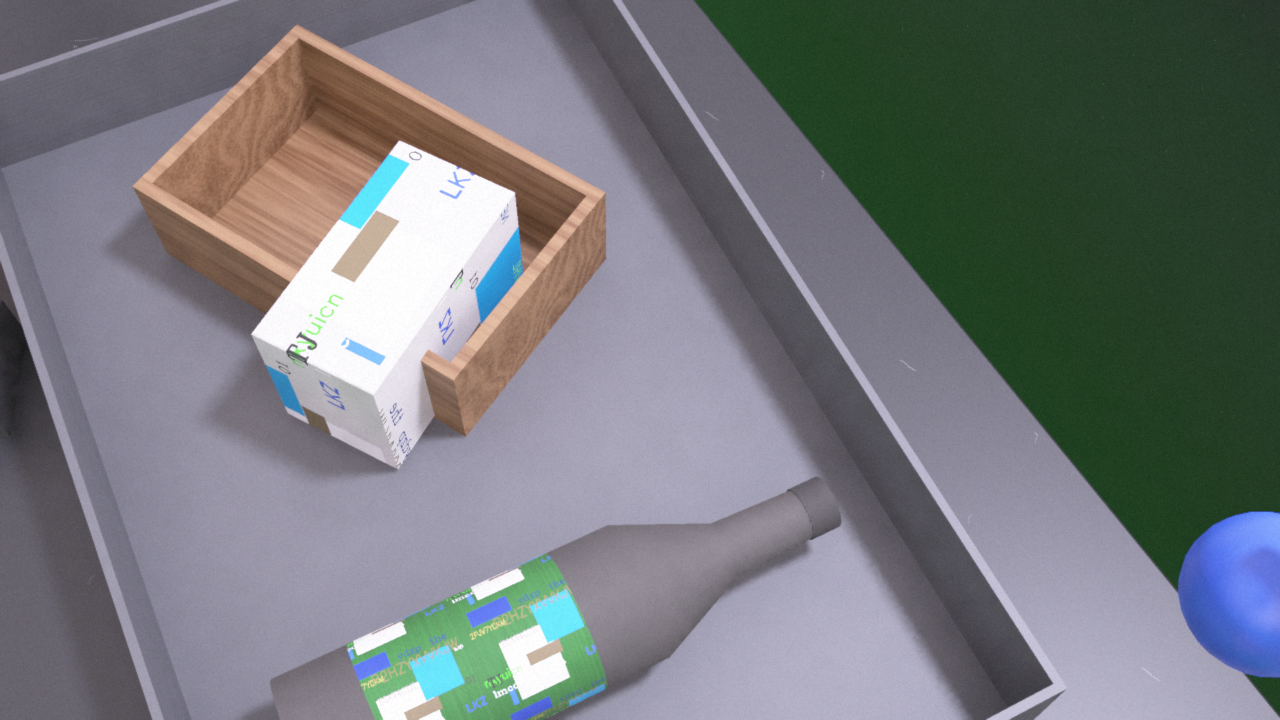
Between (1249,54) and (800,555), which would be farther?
(1249,54)

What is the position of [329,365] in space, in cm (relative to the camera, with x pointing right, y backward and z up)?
(-16.1, -71.9, -0.3)

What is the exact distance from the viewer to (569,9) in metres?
0.968

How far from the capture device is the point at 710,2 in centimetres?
147.4

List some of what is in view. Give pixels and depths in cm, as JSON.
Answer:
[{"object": "box", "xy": [391, 300], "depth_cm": 73.9}]

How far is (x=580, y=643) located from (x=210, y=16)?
1.547ft

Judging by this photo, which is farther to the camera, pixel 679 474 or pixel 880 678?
pixel 679 474

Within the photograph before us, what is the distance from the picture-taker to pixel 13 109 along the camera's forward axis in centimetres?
86.1

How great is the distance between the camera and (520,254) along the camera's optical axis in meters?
0.828

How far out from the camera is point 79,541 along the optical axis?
0.778 metres

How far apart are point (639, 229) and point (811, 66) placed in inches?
20.80

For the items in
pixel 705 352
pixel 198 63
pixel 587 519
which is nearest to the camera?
pixel 587 519

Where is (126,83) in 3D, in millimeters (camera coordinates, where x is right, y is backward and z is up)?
(-329, -886, 177)

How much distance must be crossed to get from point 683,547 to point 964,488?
0.625 ft

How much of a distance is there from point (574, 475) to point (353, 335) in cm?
15.5

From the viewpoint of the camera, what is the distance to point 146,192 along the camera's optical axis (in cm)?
80.2

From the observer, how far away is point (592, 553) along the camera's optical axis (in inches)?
27.57

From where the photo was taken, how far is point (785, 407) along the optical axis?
2.696 feet
